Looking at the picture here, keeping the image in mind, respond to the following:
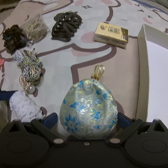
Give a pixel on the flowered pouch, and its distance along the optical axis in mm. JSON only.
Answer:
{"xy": [88, 110], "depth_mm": 115}

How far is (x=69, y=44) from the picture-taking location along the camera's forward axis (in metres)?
0.20

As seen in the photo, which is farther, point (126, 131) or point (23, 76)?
point (23, 76)

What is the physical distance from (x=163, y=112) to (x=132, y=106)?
82 mm

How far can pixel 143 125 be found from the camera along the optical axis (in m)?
0.07

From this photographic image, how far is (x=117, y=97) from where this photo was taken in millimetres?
163

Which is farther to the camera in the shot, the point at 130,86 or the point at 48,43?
the point at 48,43

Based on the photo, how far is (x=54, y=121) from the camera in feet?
0.39

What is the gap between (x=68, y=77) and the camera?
0.18 m

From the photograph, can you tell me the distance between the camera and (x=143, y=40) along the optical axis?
0.16 metres

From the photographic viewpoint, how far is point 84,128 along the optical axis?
108 mm

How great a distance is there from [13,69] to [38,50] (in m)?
0.09

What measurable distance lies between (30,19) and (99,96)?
395 millimetres

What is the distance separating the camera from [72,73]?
0.592ft

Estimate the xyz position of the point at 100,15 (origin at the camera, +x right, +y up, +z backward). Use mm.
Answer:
(46, 208, -235)

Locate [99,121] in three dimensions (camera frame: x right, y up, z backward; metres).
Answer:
(0.019, -0.045, -0.109)

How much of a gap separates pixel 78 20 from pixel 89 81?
0.589 feet
